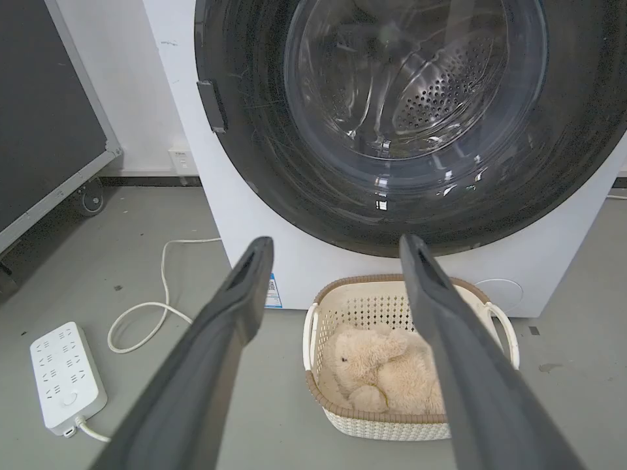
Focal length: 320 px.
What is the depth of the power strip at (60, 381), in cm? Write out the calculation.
Actual span ≈ 11.0 cm
Opposite edges: (37, 390), (96, 369)
Apparent span = √((96 − 37)² + (390 − 369)²) = 63 px
Distance from the camera = focal length × actual span ÷ apparent span = 320 × 11.0 ÷ 63 = 55.9 cm
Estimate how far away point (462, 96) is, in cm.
42.7
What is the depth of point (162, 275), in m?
0.834
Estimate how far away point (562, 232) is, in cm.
49.6
